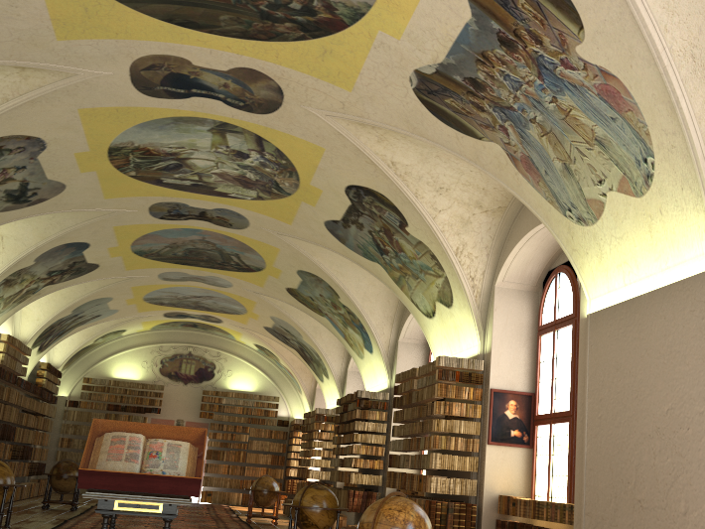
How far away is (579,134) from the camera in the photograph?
34.6 feet

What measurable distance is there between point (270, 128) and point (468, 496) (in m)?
7.56

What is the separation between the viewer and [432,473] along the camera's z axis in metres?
18.6

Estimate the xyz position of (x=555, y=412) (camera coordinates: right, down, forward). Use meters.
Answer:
(3.51, 2.56, 15.05)

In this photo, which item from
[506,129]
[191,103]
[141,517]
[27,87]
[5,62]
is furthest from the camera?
[141,517]

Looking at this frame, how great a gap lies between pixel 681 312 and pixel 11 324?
2472 cm

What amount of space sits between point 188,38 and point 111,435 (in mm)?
5946

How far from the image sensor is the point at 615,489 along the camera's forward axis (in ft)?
34.6

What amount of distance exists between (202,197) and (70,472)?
1064 cm

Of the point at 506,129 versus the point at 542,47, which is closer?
the point at 542,47

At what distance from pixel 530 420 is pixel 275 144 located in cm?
690

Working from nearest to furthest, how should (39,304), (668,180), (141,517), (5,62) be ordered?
(668,180) → (5,62) → (141,517) → (39,304)

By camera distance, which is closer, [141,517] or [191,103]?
[191,103]

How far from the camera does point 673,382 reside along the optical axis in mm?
9530

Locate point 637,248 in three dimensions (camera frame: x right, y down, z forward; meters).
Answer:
(3.47, -0.19, 10.51)

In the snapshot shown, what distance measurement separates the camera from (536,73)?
10.3 metres

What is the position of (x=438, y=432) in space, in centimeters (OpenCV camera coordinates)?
(157, 305, 1598)

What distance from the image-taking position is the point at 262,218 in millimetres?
21177

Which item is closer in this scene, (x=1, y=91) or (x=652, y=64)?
(x=652, y=64)

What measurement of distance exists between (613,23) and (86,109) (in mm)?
9597

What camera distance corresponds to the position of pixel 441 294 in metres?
17.7

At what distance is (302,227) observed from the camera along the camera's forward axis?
2070 cm

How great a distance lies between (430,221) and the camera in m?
15.9
